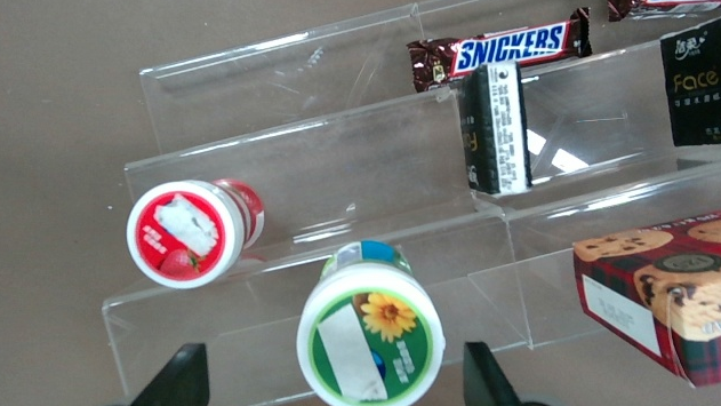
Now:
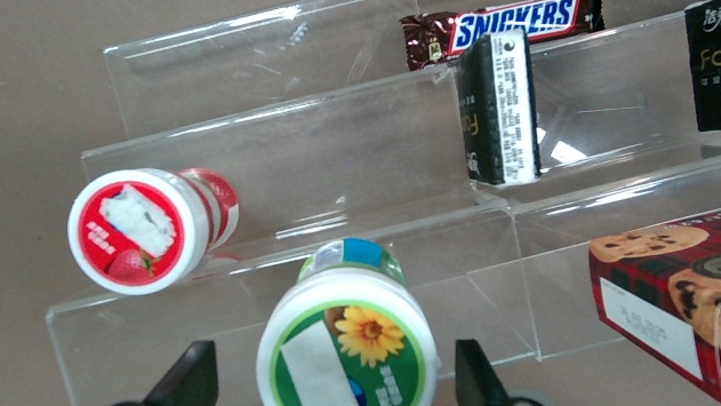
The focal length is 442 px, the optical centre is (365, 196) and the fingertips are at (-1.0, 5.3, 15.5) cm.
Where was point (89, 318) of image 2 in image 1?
[140, 310]
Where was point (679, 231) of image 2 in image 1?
[649, 234]
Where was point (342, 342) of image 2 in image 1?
[366, 321]
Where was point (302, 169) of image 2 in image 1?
[319, 180]
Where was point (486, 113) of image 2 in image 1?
[483, 132]
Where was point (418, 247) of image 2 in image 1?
[425, 248]
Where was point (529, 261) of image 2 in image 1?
[524, 263]
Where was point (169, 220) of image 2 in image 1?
[213, 224]
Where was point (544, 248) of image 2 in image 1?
[536, 251]
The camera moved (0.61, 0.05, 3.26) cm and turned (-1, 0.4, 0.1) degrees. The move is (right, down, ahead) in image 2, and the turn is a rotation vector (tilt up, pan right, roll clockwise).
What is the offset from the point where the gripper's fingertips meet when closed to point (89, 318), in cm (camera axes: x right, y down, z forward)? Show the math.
Match in image 1: (140, 310)
Lens distortion: small
With the camera's turn undone = (140, 310) rotated by (1, -0.4, -0.1) degrees = (137, 303)
Shift in x = 137 − 89 = 48 px
Pixels from centre = 137 − 365 = -228 px
Depth = (focal length × move right − pixels from centre × move ahead) / shift = (442 × 0.61 − (-228) × 3.26) / 48 = (269.62 − (-743.28)) / 48 = 1012.9 / 48 = 21.1 cm
Right of the camera ≈ -13.4 cm
Down from the camera ≈ 5.9 cm
From the fingertips = (right, down, depth) − fingertips = (-13.4, 5.9, 21.1) − (-1.0, 5.3, 15.5) = (-12.4, 0.6, 5.6) cm
Would the fingertips close on that exact spot? no
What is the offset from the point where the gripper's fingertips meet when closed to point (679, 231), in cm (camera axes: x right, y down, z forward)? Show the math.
Match in image 1: (649, 234)
Lens distortion: small
With the camera's turn undone = (649, 234) rotated by (1, -0.4, -0.1) degrees = (644, 226)
Shift in x = 644 − 679 = -35 px
Pixels from centre = 644 − 365 = 279 px
Depth = (focal length × move right − pixels from centre × move ahead) / shift = (442 × 0.61 − 279 × 3.26) / (-35) = (269.62 − 909.54) / (-35) = -639.92 / (-35) = 18.3 cm
Right of the camera ≈ 13.2 cm
Down from the camera ≈ 1.5 cm
From the fingertips = (right, down, depth) − fingertips = (13.2, 1.5, 18.3) − (-1.0, 5.3, 15.5) = (14.2, -3.8, 2.8) cm
Would the fingertips close on that exact spot? no
